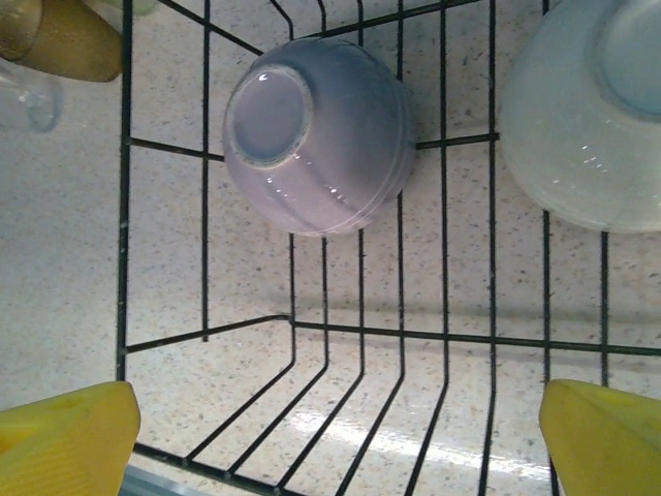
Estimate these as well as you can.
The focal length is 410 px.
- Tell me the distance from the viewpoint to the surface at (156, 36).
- 0.36 meters.
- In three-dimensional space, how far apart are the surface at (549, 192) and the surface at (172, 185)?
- 0.29 meters.
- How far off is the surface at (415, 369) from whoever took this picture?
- 0.26 meters.
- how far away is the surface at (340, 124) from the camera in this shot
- 0.19 meters.
